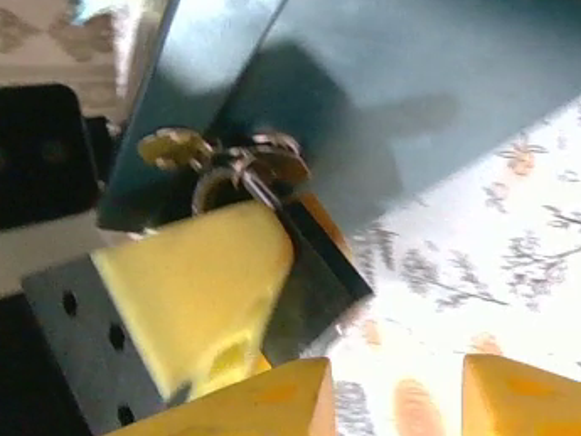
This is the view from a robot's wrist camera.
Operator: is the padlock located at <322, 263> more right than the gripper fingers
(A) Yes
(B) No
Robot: (B)
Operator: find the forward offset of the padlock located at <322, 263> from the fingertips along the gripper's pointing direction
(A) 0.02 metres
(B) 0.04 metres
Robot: (B)
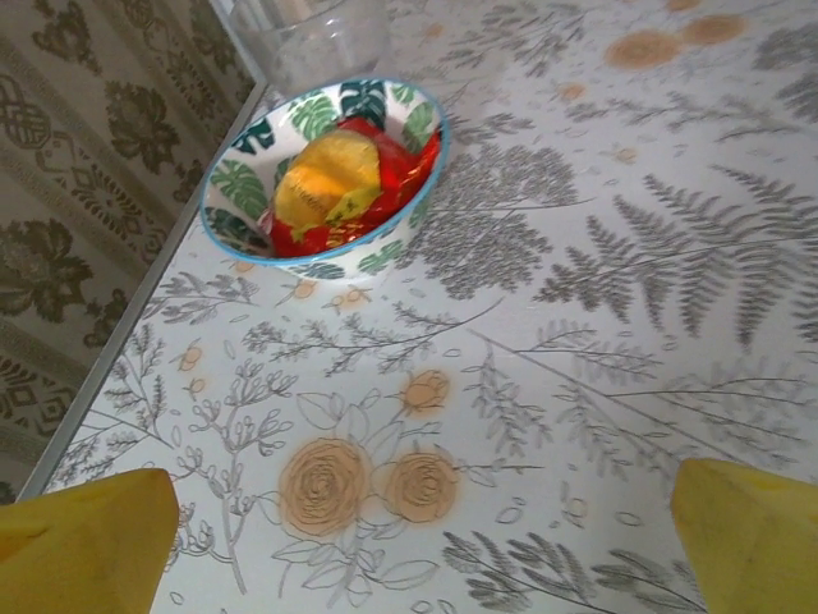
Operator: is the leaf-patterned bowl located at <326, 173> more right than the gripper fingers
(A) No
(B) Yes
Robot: (A)
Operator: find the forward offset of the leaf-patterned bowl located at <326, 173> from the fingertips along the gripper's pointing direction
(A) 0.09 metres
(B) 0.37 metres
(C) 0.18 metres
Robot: (C)
